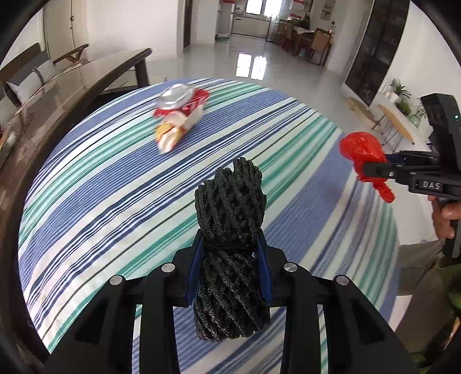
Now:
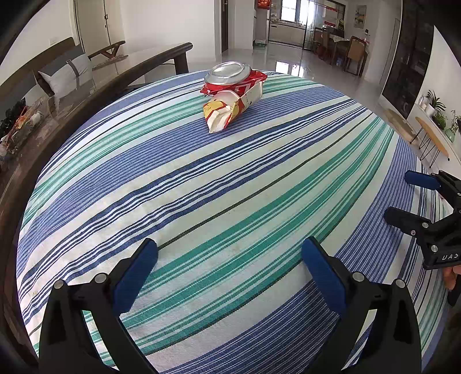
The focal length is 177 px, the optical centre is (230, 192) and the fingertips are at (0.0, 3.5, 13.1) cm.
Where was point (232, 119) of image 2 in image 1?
[177, 141]
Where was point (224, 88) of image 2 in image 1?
[173, 110]
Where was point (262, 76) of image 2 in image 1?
[205, 94]
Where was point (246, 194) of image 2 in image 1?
[187, 201]
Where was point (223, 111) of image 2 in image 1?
[171, 133]
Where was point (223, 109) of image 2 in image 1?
[171, 131]
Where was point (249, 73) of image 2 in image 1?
[193, 94]
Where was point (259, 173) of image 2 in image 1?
[197, 184]
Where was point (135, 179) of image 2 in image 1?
[110, 197]
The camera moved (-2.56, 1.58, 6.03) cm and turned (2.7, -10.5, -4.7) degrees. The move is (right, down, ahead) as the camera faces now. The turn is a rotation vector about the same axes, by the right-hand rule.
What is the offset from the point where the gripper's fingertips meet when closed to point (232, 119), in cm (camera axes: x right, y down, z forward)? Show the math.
Same point in image 1: (177, 141)
Lens distortion: small
With the camera's turn undone = (177, 141) rotated by (-2.7, 10.5, 4.7) degrees = (215, 149)
Disparity in y = 149 − 119 = 30 px
Pixels from centre = 149 − 192 = -43 px
Depth = (focal length × move down − pixels from centre × move ahead) / disparity = (177 × 1.58 − (-43) × 6.03) / 30 = (279.66 − (-259.29)) / 30 = 538.95 / 30 = 18.0 cm
Right of the camera ≈ 0.3 cm
Down from the camera ≈ -8.0 cm
From the fingertips = (right, down, depth) − fingertips = (0.3, -8.0, 18.0) − (0.0, 3.5, 13.1) = (0.3, -11.5, 4.9) cm
Between the fingers? no
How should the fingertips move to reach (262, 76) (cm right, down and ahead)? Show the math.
Same point in image 1: (205, 94)
Lens distortion: too large to triangulate
Depth ≈ 22.0 cm
Right of the camera ≈ 4.8 cm
Down from the camera ≈ -17.5 cm
From the fingertips = (right, down, depth) − fingertips = (4.8, -17.5, 22.0) − (0.0, 3.5, 13.1) = (4.8, -21.0, 8.9) cm
Between the fingers? no
